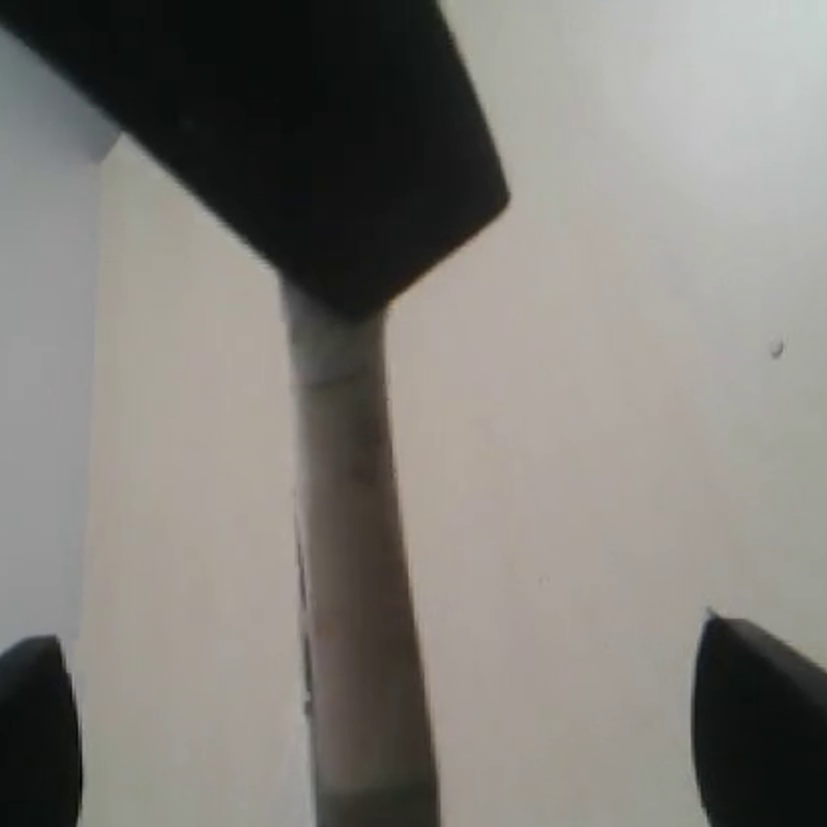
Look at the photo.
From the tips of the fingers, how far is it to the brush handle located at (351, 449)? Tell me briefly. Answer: Around 1.5 inches, I'd say.
